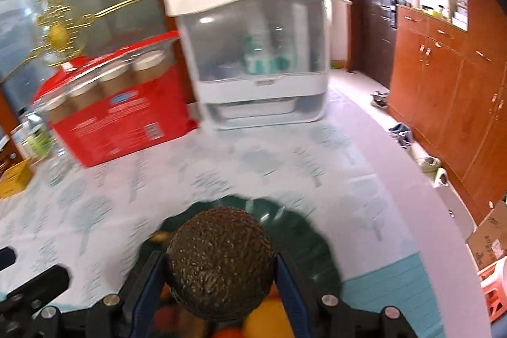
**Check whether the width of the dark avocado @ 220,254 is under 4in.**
Yes

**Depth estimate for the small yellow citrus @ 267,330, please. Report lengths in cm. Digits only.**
16.6

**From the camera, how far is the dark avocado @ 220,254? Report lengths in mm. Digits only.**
101

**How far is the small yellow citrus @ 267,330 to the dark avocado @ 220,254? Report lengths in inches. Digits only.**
4.5

